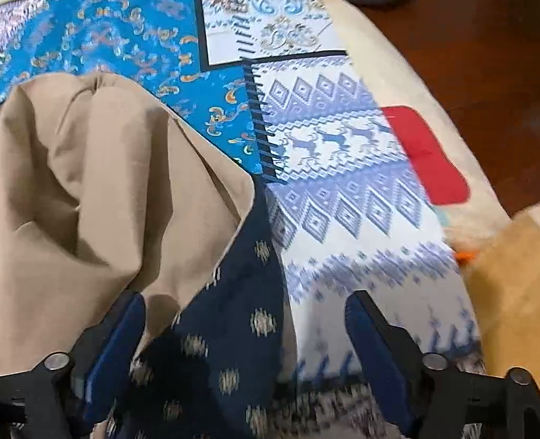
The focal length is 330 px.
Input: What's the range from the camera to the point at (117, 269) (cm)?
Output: about 11.6 cm
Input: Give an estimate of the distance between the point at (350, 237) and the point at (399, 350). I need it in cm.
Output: about 8.3 cm
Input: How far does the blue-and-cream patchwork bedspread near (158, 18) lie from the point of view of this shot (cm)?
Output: about 24.4 cm
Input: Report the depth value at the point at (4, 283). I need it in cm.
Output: about 10.1 cm
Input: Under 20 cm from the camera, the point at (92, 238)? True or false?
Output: true
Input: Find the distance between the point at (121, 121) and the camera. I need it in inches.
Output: about 6.1 in
